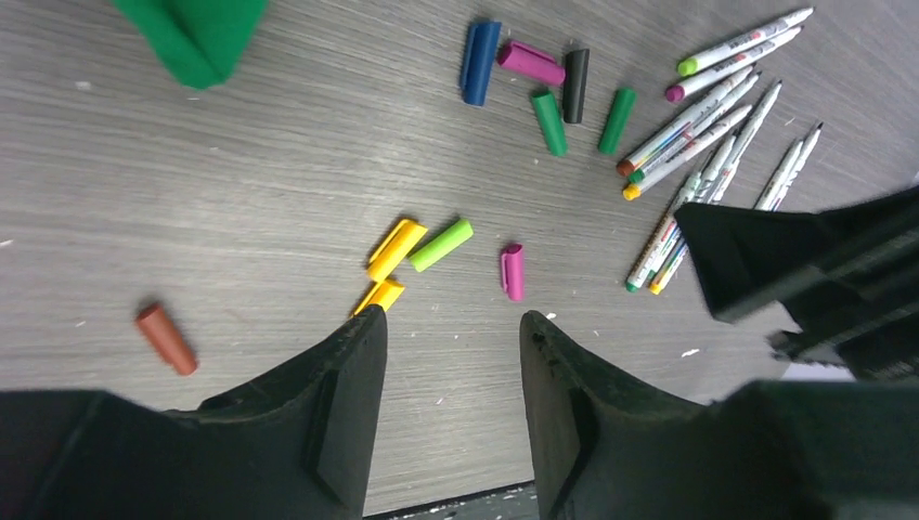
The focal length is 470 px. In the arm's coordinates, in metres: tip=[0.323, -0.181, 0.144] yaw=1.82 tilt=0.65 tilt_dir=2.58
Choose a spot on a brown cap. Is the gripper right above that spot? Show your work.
Brown cap: pixel (154, 324)
Spot straight below the gripper: (341, 208)
Error right in the picture ≈ -0.096 m
Error up in the picture ≈ -0.041 m
Picture right, in the arm's axes = (cos(yaw), sin(yaw)) = (cos(1.82), sin(1.82)) = (-0.247, 0.969)
Picture up, in the arm's axes = (-sin(yaw), cos(yaw)) = (-0.969, -0.247)
Move = error right × picture right + error up × picture up = -0.096 × (-0.247, 0.969) + (-0.041) × (-0.969, -0.247) = (0.063, -0.083) m
New position = tip + move = (0.323, -0.181) + (0.063, -0.083) = (0.386, -0.264) m
Distance to move = √(0.063² + (-0.083)²) = 0.104 m
Lined up (within 0.02 m)? 0.104 ≥ 0.02, so no
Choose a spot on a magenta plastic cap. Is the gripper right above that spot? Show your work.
Magenta plastic cap: pixel (512, 257)
Spot straight below the gripper: (341, 208)
Error right in the picture ≈ 0.106 m
Error up in the picture ≈ -0.047 m
Picture right, in the arm's axes = (cos(yaw), sin(yaw)) = (cos(1.82), sin(1.82)) = (-0.247, 0.969)
Picture up, in the arm's axes = (-sin(yaw), cos(yaw)) = (-0.969, -0.247)
Move = error right × picture right + error up × picture up = 0.106 × (-0.247, 0.969) + (-0.047) × (-0.969, -0.247) = (0.019, 0.114) m
New position = tip + move = (0.323, -0.181) + (0.019, 0.114) = (0.342, -0.067) m
Distance to move = √(0.019² + 0.114²) = 0.116 m
Lined up (within 0.02 m)? 0.116 ≥ 0.02, so no
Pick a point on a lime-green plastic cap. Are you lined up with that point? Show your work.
Lime-green plastic cap: pixel (687, 67)
Spot straight below the gripper: (341, 208)
Error right in the picture ≈ 0.233 m
Error up in the picture ≈ 0.067 m
Picture right, in the arm's axes = (cos(yaw), sin(yaw)) = (cos(1.82), sin(1.82)) = (-0.247, 0.969)
Picture up, in the arm's axes = (-sin(yaw), cos(yaw)) = (-0.969, -0.247)
Move = error right × picture right + error up × picture up = 0.233 × (-0.247, 0.969) + 0.067 × (-0.969, -0.247) = (-0.122, 0.209) m
New position = tip + move = (0.323, -0.181) + (-0.122, 0.209) = (0.201, 0.028) m
Distance to move = √((-0.122)² + 0.209²) = 0.242 m
Lined up (within 0.02 m)? 0.242 ≥ 0.02, so no
